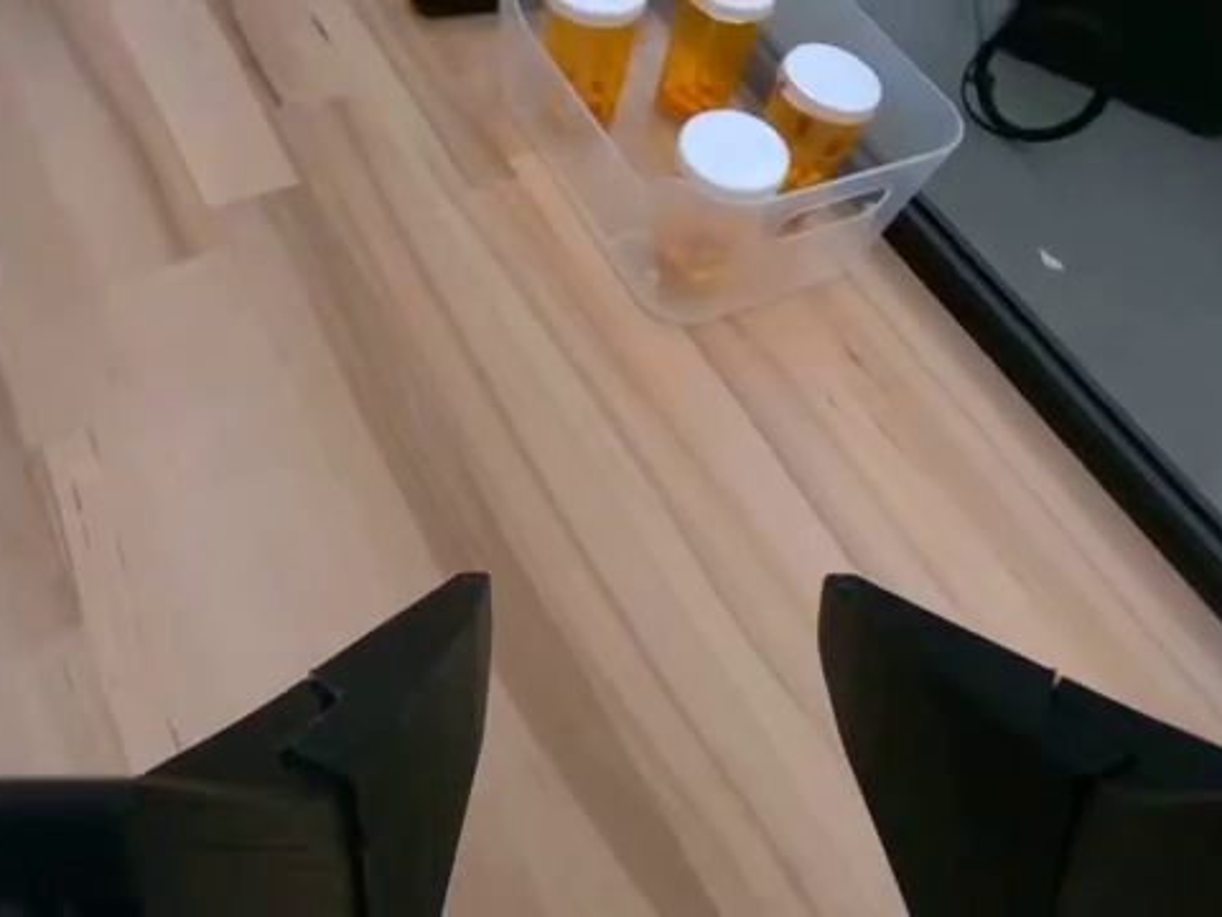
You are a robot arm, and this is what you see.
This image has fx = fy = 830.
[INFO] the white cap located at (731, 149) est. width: 4.4 cm
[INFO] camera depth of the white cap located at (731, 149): 32.1 cm
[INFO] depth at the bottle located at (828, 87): 35.6 cm
